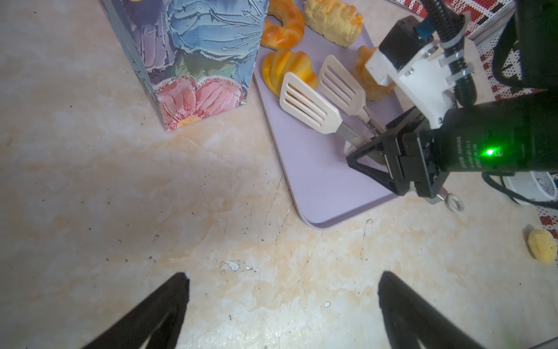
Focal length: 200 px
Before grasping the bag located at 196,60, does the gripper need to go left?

Yes

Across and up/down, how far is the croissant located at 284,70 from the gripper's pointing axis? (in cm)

In the gripper frame, pointing the fingers straight at the croissant located at 284,70 calls for a shift of 0.5 cm to the right and 8.4 cm up.

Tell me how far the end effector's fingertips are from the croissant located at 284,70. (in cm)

Measured from the fingertips, the croissant located at 284,70 is 25.1 cm away.

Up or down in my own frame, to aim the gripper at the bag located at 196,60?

In the gripper's frame, pointing straight at the bag located at 196,60 requires the gripper to move up.

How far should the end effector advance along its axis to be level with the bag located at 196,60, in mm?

Projected onto the approach axis, the distance from the fingertips to the bag located at 196,60 comes to 142 mm.

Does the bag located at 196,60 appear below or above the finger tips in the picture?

The bag located at 196,60 appears above the finger tips in the picture.

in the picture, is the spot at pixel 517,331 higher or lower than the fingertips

The spot at pixel 517,331 is lower in the picture.

